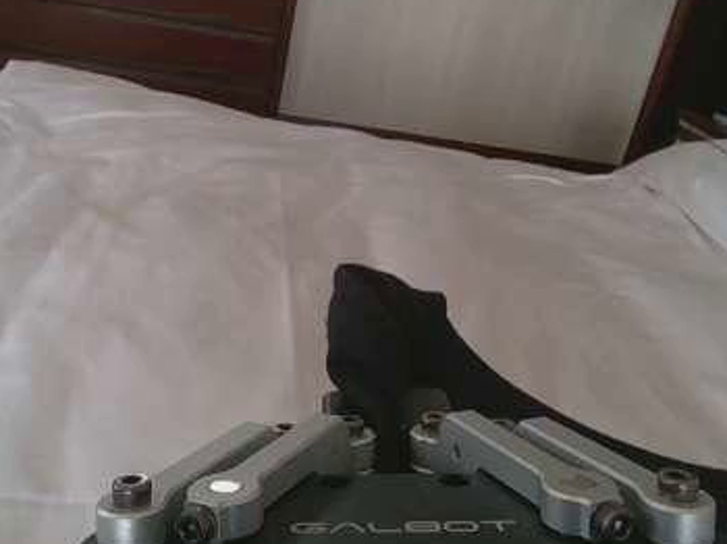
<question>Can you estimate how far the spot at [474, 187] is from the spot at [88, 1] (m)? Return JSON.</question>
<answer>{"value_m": 1.821}</answer>
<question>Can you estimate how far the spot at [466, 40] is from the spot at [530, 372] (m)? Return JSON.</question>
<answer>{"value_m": 2.726}</answer>
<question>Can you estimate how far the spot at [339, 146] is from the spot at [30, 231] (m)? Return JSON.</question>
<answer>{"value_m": 0.523}</answer>
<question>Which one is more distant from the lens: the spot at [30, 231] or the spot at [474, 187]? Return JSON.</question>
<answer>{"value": "spot at [474, 187]"}</answer>
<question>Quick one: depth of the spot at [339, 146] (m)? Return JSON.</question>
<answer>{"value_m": 1.168}</answer>
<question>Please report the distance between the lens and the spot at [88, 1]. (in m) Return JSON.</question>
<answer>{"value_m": 2.480}</answer>
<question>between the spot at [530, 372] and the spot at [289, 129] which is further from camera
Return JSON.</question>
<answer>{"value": "spot at [289, 129]"}</answer>
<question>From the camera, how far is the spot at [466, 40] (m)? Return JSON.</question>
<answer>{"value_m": 3.217}</answer>
